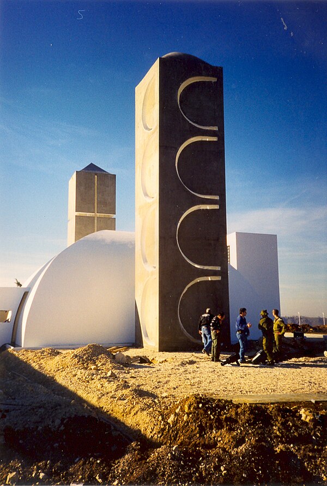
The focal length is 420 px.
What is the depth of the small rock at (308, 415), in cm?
521.5
